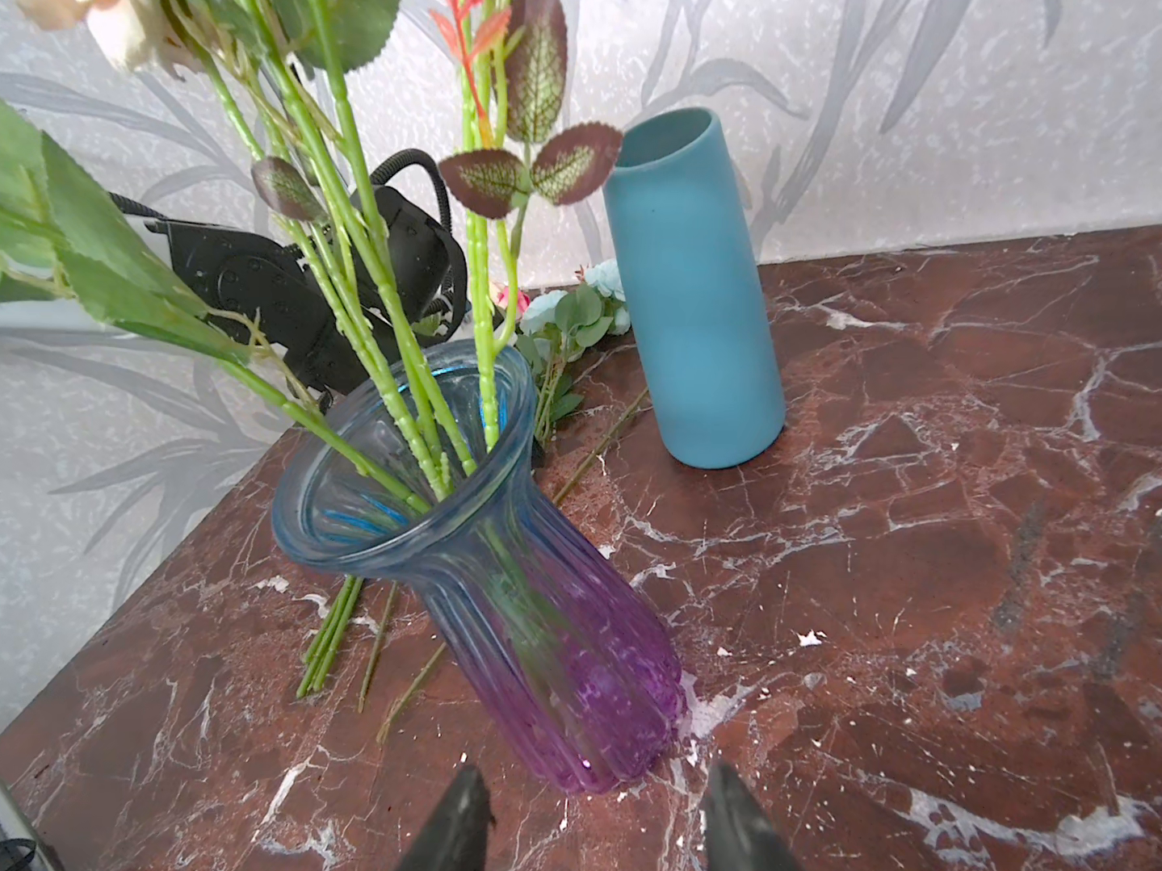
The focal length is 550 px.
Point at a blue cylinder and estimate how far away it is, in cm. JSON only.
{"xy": [669, 194], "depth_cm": 29.4}
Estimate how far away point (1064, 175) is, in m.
0.466
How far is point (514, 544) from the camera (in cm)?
19.3
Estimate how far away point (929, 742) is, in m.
0.268
